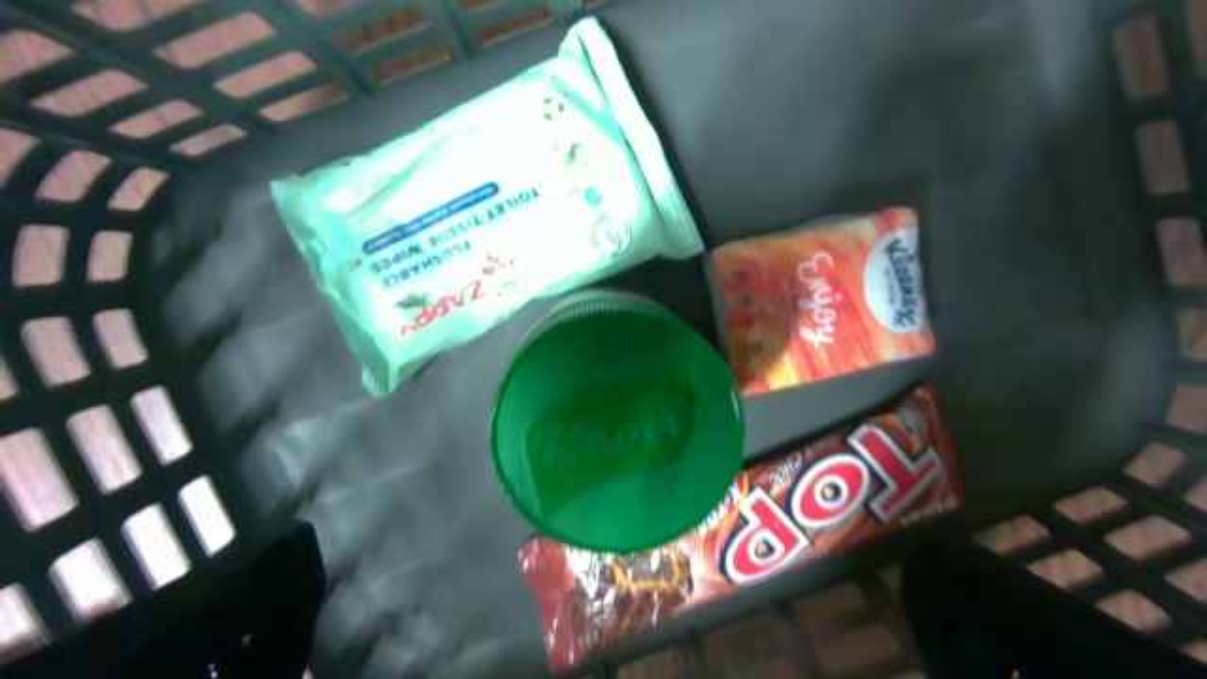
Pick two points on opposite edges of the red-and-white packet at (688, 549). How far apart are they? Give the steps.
Real size ≈ 17.1 cm
Opposite edges: (541, 607), (951, 448)
Apparent size = √((951 − 541)² + (607 − 448)²) = 440 px
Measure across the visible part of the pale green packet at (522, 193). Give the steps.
Real size ≈ 12.5 cm
Opposite edges: (322, 292), (653, 130)
Apparent size = √((653 − 322)² + (292 − 130)²) = 369 px
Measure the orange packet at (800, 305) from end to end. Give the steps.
Real size ≈ 7.1 cm
Opposite edges: (719, 323), (920, 281)
Apparent size = √((920 − 719)² + (323 − 281)²) = 205 px
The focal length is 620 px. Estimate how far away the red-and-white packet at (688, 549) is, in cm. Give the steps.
Distance from the camera = focal length × real size ÷ apparent size = 620 × 17.1 ÷ 440 = 24.1 cm
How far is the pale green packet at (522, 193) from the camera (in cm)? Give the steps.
Distance from the camera = focal length × real size ÷ apparent size = 620 × 12.5 ÷ 369 = 21.0 cm
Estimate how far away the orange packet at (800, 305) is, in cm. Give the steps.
Distance from the camera = focal length × real size ÷ apparent size = 620 × 7.1 ÷ 205 = 21.5 cm
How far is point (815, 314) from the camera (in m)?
0.21
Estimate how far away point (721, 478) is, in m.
0.16
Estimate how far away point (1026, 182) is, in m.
0.23
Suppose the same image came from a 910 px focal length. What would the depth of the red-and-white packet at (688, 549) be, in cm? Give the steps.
Distance from the camera = focal length × real size ÷ apparent size = 910 × 17.1 ÷ 440 = 35.4 cm
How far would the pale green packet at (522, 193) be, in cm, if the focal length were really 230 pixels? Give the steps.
Distance from the camera = focal length × real size ÷ apparent size = 230 × 12.5 ÷ 369 = 7.8 cm
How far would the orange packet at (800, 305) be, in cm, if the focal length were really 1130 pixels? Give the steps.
Distance from the camera = focal length × real size ÷ apparent size = 1130 × 7.1 ÷ 205 = 39.1 cm
